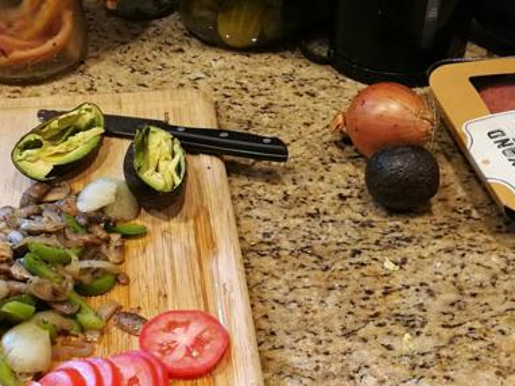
depth reading for the whole dark avocado	976 mm.
max dimension of the black-handled knife at pixel (197,136)	226 mm.
measured depth of the yellow onion	1013 mm.
the yellow onion measured length	93 mm.
the tomato slice at pixel (185,342) - width	69 mm.
width of the avocado half at pixel (61,143)	52 mm.
true width of the whole dark avocado	63 mm.
the black-handled knife at pixel (197,136)_width	22 mm.
